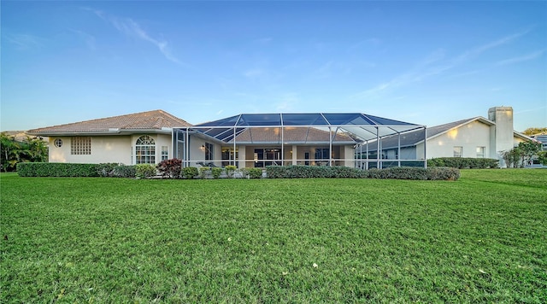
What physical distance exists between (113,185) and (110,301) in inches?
341

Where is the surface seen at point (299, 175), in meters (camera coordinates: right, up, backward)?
(1.29, -1.16, -12.22)

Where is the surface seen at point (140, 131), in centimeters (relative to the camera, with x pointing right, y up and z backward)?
(-773, 122, -1436)

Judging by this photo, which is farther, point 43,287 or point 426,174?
point 426,174

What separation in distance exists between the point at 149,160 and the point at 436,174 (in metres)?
15.8

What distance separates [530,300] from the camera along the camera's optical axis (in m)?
2.47

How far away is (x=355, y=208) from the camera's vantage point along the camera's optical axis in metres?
5.73

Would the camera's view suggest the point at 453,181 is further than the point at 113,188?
Yes

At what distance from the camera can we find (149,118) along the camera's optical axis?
16.7 metres

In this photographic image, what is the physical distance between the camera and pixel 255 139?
853 inches

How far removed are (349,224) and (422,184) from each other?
670 centimetres

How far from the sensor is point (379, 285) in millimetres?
2701

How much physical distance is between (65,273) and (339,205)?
16.9 ft

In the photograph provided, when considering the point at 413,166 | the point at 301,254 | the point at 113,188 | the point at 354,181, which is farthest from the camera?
the point at 413,166

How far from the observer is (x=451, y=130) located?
2169 centimetres

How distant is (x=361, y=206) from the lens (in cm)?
598

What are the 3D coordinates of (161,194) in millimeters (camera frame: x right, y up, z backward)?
(-3468, -1316, -7676)

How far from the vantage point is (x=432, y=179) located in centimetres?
1177

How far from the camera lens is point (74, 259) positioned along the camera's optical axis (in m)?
3.33

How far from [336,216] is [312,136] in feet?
55.7

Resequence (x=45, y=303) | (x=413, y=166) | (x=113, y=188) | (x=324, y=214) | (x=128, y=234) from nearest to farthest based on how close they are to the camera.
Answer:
(x=45, y=303), (x=128, y=234), (x=324, y=214), (x=113, y=188), (x=413, y=166)

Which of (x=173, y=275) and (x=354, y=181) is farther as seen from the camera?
(x=354, y=181)

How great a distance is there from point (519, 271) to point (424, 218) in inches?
82.4
